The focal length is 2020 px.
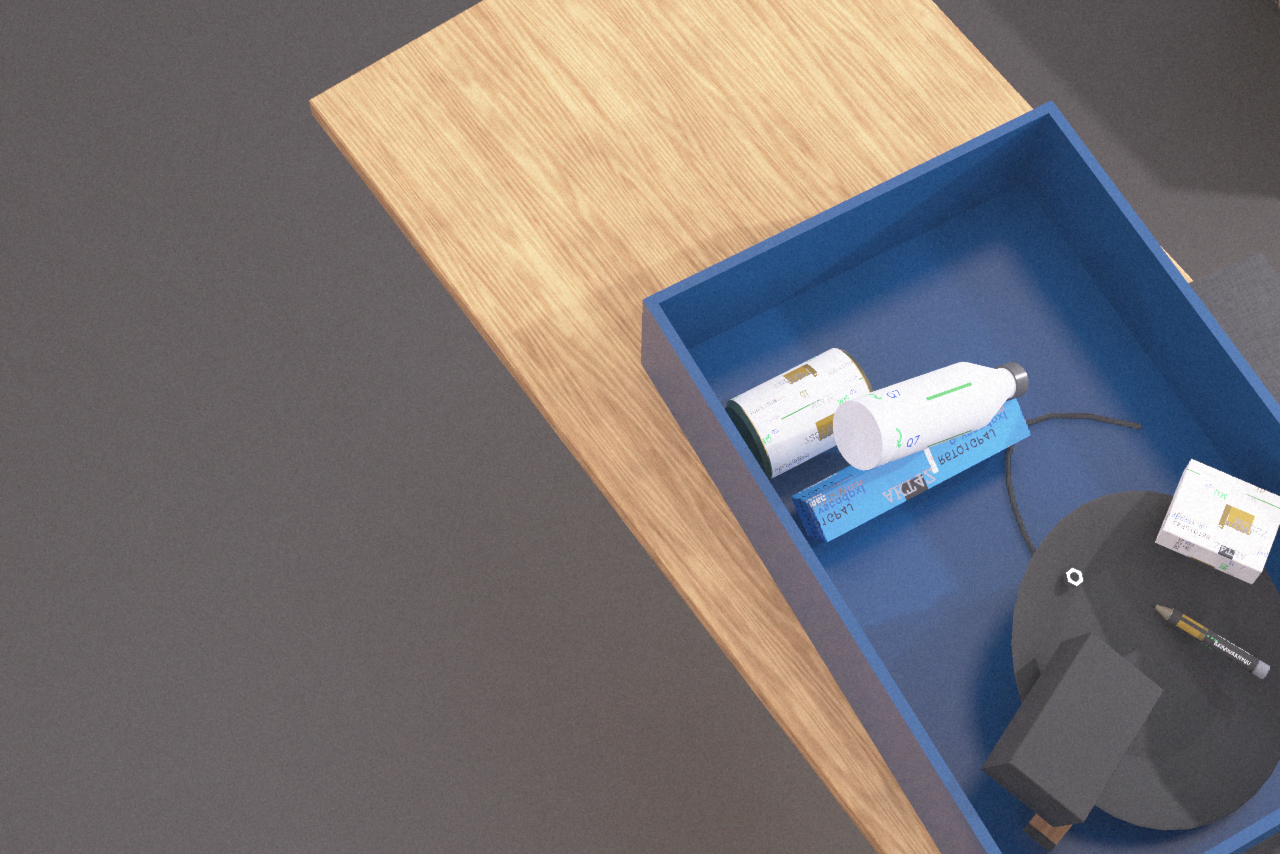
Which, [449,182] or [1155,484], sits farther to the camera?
[449,182]

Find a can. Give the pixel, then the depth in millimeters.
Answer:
(797, 410), 1654 millimeters

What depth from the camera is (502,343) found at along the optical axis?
176.3 centimetres

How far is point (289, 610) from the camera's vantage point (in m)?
2.523

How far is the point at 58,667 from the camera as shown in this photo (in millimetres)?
2489

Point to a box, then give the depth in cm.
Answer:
(1221,521), 159.4 cm

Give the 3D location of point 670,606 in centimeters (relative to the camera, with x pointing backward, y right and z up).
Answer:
(-253.1, 3.8, -22.5)

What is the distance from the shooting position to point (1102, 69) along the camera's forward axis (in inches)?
112.78

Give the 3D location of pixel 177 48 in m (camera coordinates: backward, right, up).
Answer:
(-2.859, -0.654, 0.536)

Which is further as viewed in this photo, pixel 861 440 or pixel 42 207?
pixel 42 207

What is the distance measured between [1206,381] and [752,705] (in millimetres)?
943

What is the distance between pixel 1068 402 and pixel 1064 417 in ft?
0.057

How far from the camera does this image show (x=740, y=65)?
188.3cm

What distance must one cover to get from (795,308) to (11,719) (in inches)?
48.20

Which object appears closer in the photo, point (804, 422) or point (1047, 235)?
point (804, 422)

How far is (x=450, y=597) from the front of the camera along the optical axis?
99.71 inches

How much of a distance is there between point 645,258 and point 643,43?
0.229 metres

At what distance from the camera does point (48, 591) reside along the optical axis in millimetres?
2529

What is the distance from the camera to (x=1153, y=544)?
1.633 m
